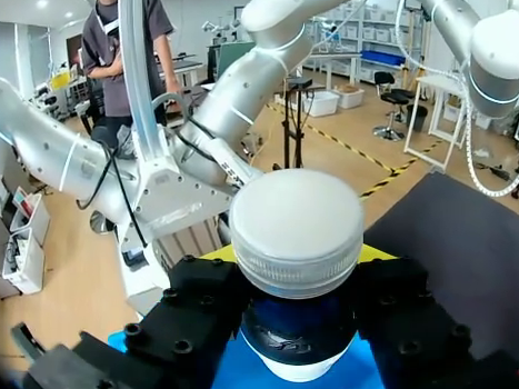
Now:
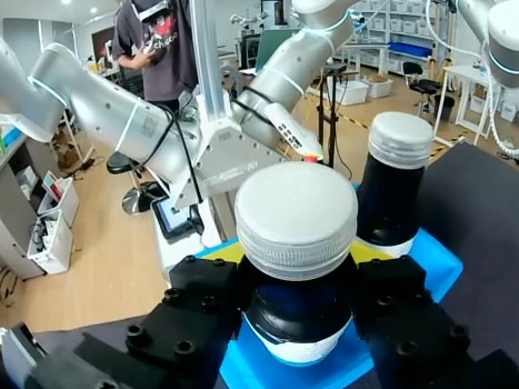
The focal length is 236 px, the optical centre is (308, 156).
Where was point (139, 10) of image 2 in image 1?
[104, 22]
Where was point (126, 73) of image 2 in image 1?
[92, 85]
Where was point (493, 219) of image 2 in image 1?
[464, 270]
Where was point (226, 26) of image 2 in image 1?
[198, 33]
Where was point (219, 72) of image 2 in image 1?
[152, 108]
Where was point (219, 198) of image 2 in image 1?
[166, 239]
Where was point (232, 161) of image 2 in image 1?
[174, 204]
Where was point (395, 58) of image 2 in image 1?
[367, 67]
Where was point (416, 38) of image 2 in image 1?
[389, 46]
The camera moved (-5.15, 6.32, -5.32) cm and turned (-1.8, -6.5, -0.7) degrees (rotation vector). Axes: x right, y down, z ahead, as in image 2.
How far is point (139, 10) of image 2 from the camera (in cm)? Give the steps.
In image 1: (104, 22)
Lens distortion: too large to triangulate
Estimated depth ≈ 72.4 cm
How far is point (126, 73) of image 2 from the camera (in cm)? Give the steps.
In image 1: (92, 85)
Lens distortion: too large to triangulate
Estimated depth ≈ 153.2 cm
